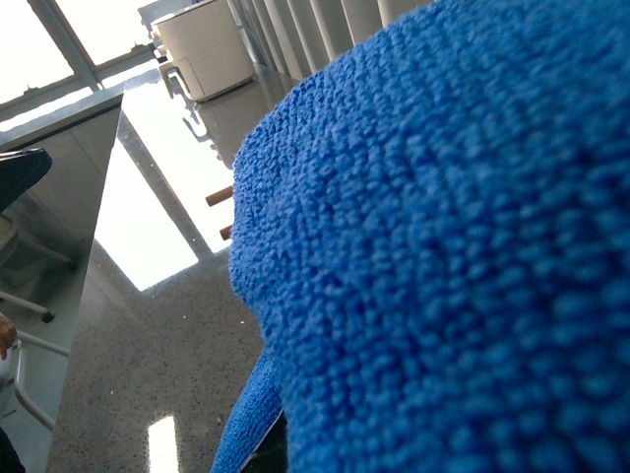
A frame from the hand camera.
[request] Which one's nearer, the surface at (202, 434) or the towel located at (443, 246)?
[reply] The towel located at (443, 246) is nearer.
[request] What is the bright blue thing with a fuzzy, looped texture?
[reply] It is a blue cloth that looks like a terry towel.
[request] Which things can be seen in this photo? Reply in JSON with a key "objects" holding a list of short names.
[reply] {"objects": ["blue towel", "speckled shiny countertop", "off-white boxy object", "window", "white metal chair or stool frame", "part of a person's hand"]}
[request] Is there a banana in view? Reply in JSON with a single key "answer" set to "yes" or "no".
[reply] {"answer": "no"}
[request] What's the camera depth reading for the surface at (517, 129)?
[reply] The surface at (517, 129) sits about 6.2 centimetres away.
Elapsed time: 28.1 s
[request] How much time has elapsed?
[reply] The elapsed time is 28.1 seconds.
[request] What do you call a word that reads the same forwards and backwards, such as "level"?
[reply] A palindrome
